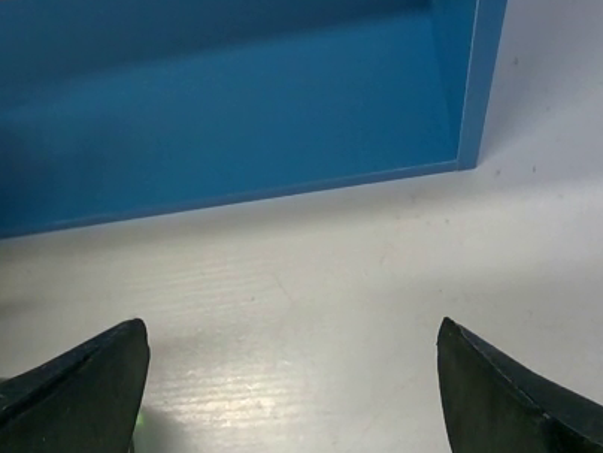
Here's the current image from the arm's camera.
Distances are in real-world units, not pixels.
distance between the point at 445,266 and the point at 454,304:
0.02 meters.
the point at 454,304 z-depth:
0.32 meters.
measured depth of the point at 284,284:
0.34 meters.
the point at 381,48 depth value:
0.38 meters.
